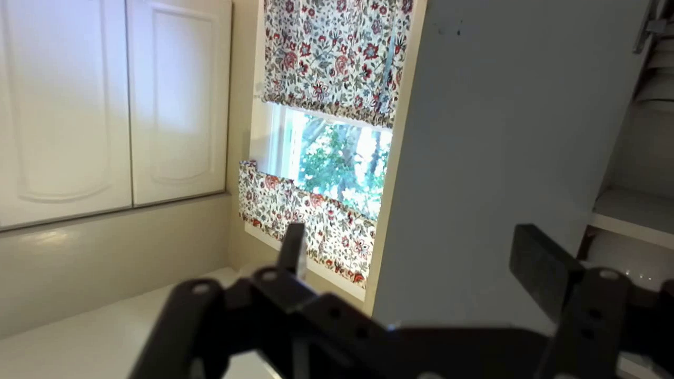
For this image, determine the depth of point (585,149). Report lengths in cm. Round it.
46 cm

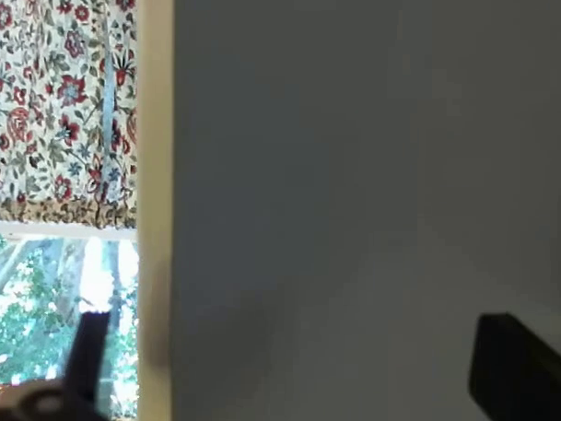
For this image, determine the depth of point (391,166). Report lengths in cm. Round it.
24 cm

